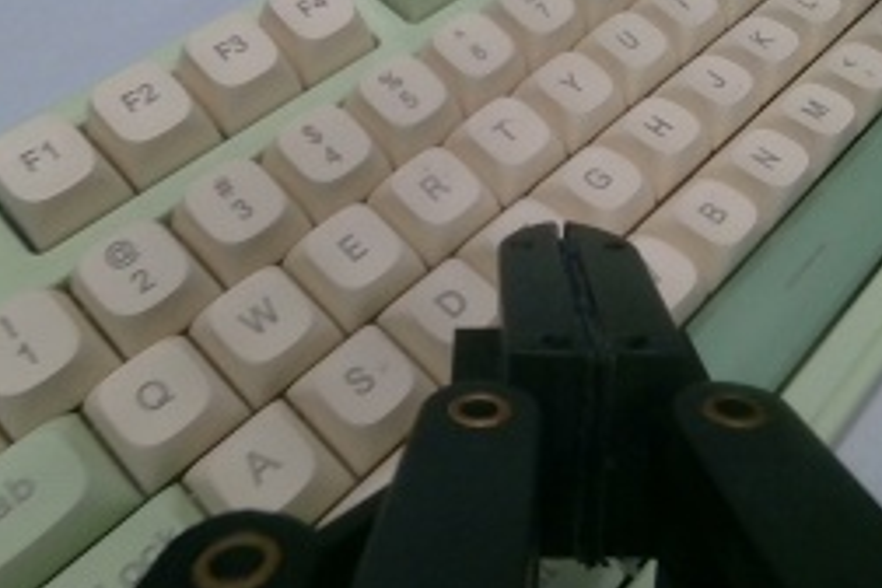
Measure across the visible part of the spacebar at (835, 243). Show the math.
Real span ≈ 1.7 cm
Edges: (796, 209), (869, 274)
Apparent span = √((869 - 796)² + (274 - 209)²) = 98 px
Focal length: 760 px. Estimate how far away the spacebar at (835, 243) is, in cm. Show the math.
Distance from the camera = focal length × real span / apparent span = 760 × 1.7 / 98 = 13.2 cm
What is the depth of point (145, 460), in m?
0.11
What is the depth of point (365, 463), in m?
0.11
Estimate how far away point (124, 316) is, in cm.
11.5
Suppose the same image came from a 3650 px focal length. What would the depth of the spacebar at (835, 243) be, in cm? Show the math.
Distance from the camera = focal length × real span / apparent span = 3650 × 1.7 / 98 = 63.3 cm
